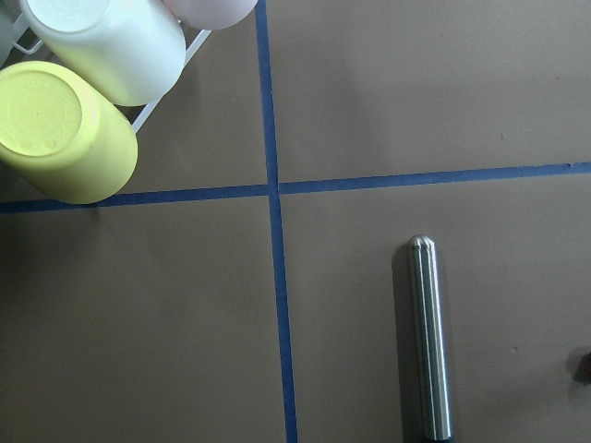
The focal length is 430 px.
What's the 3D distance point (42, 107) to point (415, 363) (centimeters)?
Approximately 34.0 cm.
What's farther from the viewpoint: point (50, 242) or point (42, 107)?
Point (50, 242).
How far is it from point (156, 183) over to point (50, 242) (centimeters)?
Approximately 10.4 cm.
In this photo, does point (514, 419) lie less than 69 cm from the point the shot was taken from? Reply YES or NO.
YES.
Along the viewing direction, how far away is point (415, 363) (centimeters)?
Approximately 38.2 cm.
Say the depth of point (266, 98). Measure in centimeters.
Approximately 37.2 cm.
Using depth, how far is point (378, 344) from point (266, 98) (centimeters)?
Approximately 23.8 cm.
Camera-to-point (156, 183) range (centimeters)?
Approximately 37.1 cm.
